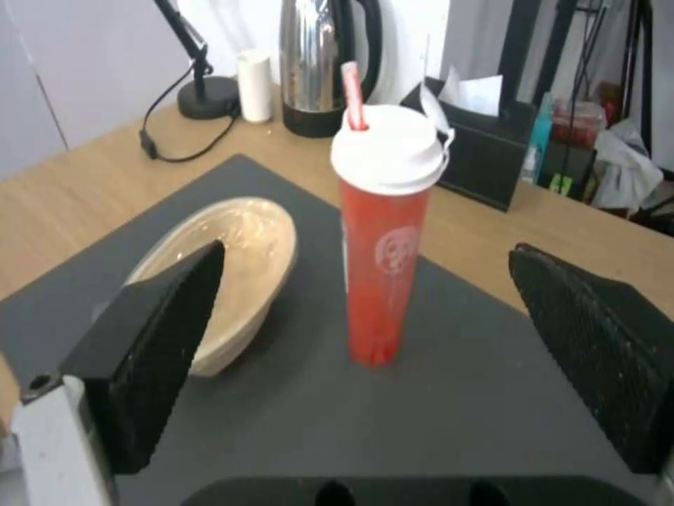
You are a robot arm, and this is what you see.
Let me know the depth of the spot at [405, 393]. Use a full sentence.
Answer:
The camera sees the spot at [405, 393] at a depth of 34.6 cm.
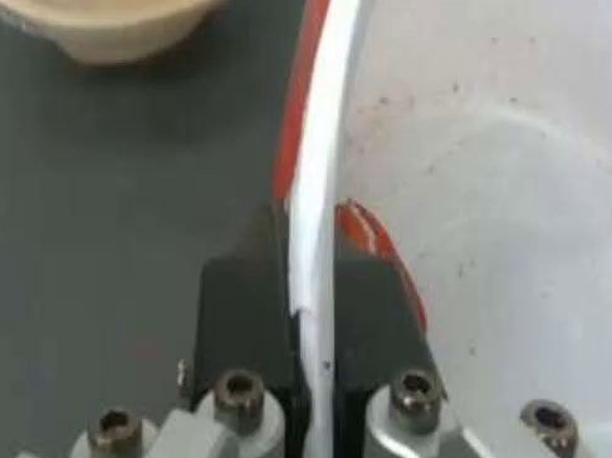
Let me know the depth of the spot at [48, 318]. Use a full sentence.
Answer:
The camera sees the spot at [48, 318] at a depth of 32.3 cm.
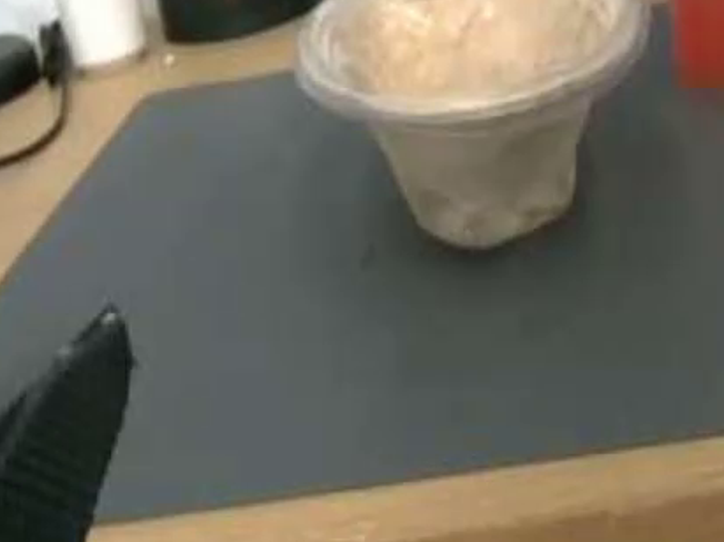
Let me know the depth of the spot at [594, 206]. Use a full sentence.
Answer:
The camera sees the spot at [594, 206] at a depth of 38.3 cm.
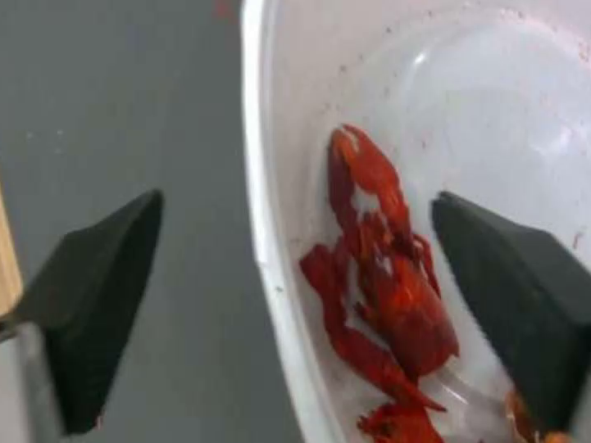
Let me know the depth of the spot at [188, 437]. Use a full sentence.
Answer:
The camera sees the spot at [188, 437] at a depth of 15.8 cm.
